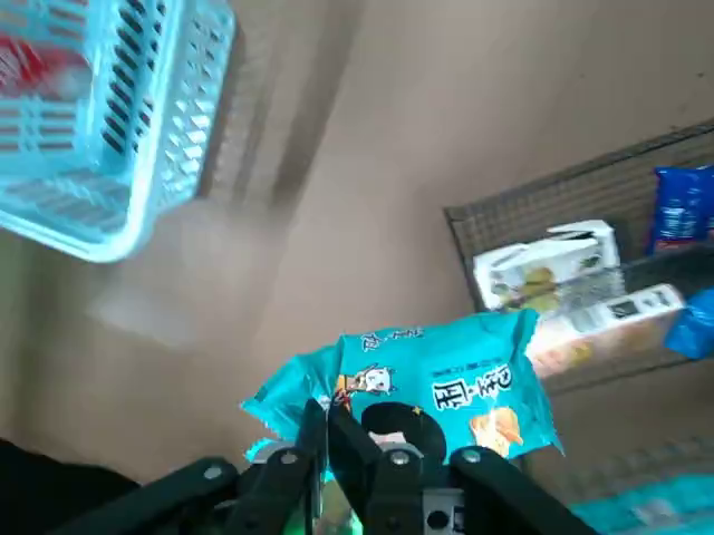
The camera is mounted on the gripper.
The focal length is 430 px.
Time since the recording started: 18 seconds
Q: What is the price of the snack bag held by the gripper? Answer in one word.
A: Unknown
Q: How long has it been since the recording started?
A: It has been 18 seconds since the recording started.
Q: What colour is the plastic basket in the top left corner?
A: The plastic basket is light blue.
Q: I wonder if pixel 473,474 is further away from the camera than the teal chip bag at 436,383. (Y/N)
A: N
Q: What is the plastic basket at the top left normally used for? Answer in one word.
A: Storage
